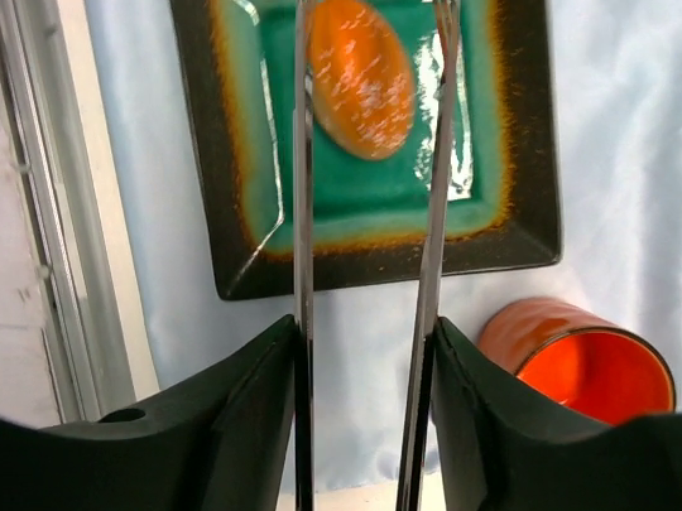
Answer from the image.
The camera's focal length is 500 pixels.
Relative to the hand, does the plate at (x=233, y=9) fall on the left or right? Answer: left
In gripper-forward terms, how far away is the plate at (x=233, y=9) from the tips? Roughly is fine. Answer: 21 centimetres
Where is the bread at (x=359, y=62) left-right relative to the gripper fingers, and how far? Roughly is fine. Answer: 1 centimetre left
How far into the scene is the bread at (x=359, y=62), counting from the camera? Roughly is fine. Answer: 25 centimetres
